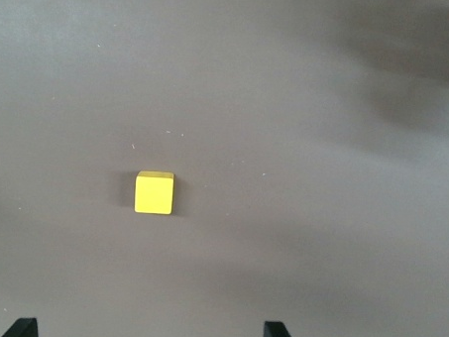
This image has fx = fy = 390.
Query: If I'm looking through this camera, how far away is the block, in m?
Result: Looks like 0.516 m.
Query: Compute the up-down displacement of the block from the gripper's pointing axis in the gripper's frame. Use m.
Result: Should be 0.016 m up.
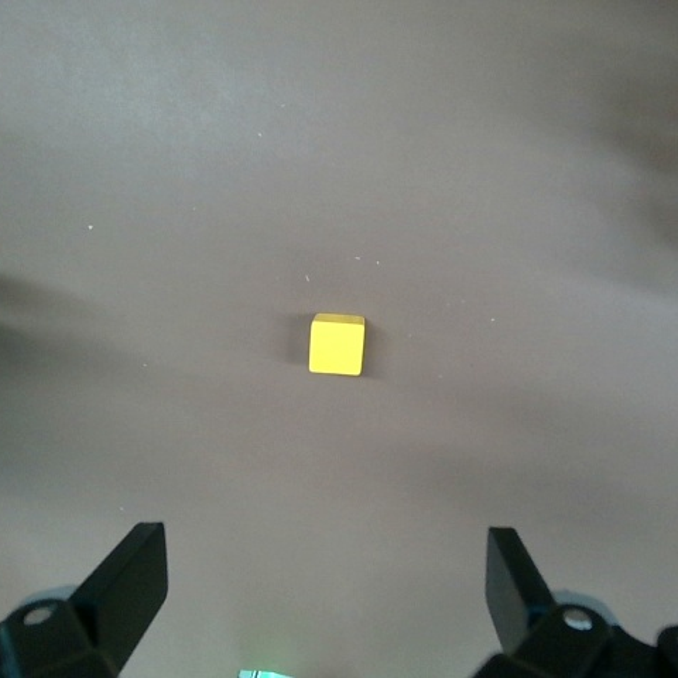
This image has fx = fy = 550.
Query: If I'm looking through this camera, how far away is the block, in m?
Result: Looks like 0.516 m.
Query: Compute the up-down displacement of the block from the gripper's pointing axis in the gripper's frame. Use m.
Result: Should be 0.015 m up.
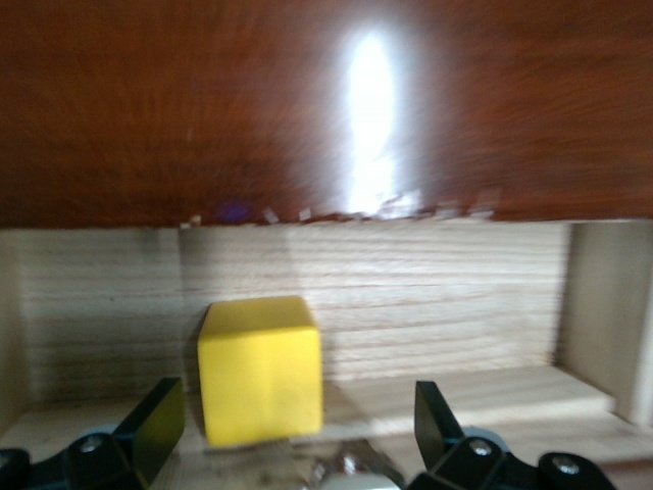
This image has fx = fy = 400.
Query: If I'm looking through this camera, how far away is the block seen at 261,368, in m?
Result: Looks like 0.165 m.
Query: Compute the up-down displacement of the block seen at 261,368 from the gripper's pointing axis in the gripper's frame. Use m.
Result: Should be 0.009 m up.
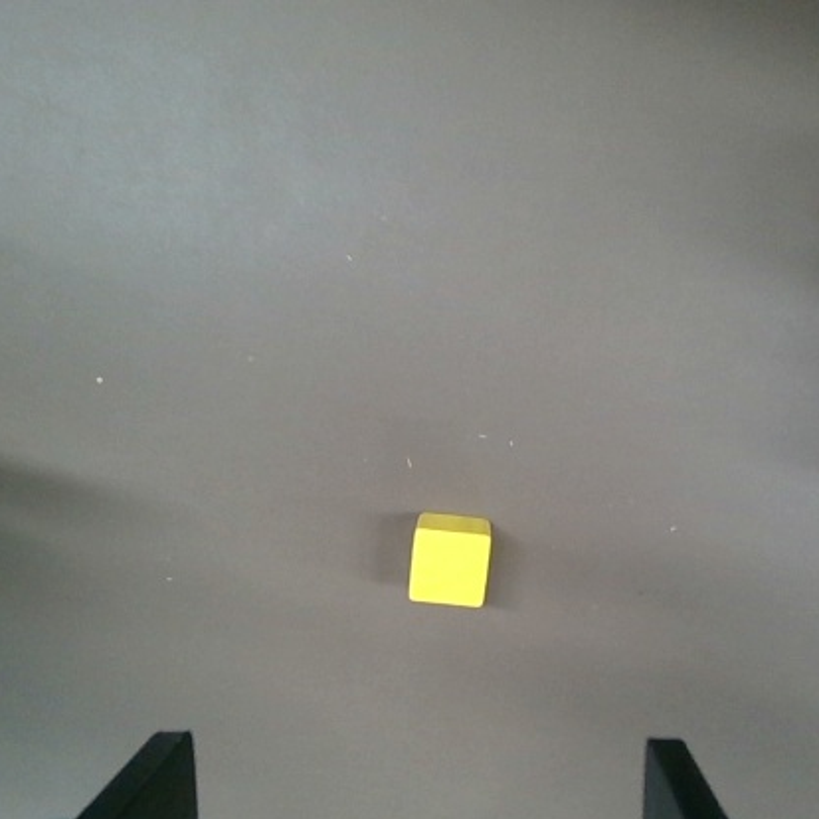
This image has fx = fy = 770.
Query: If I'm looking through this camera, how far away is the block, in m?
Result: Looks like 0.500 m.
